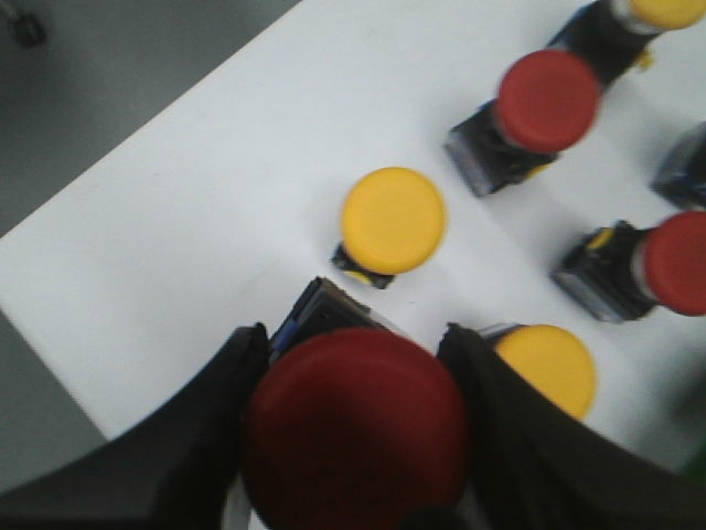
Query: Estimate the real-world distance between the spot at pixel column 543, row 159 and the spot at pixel column 47, row 224.
1) 22.6 centimeters
2) 12.2 centimeters
3) 41.9 centimeters
Result: 1
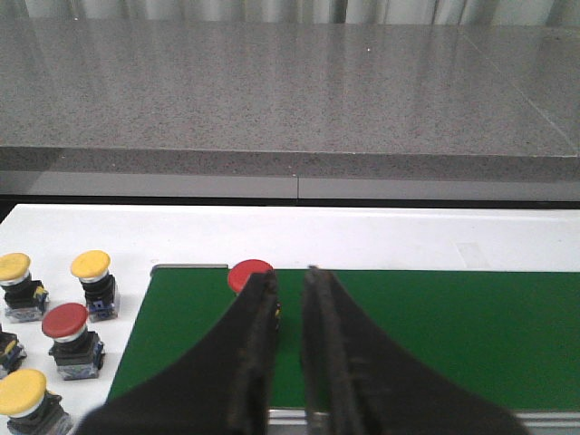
Query: Estimate the real-world distance between the spot at pixel column 119, row 234 and the spot at pixel column 490, row 82.
1) 68.3 centimeters
2) 40.2 centimeters
Result: 1
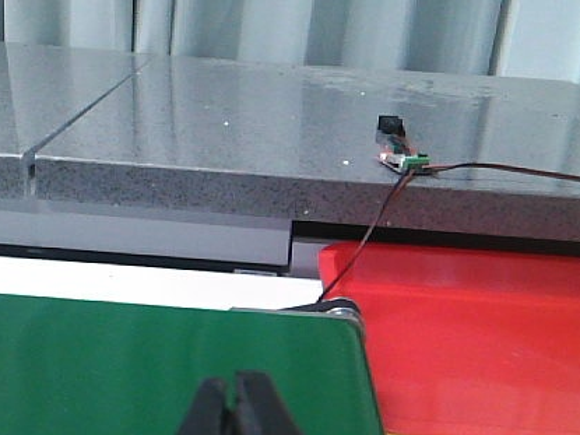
Query: Estimate the real-world distance between the spot at pixel column 271, row 200 and the spot at pixel column 407, row 228.
1) 6.9 centimeters
2) 11.6 centimeters
Result: 2
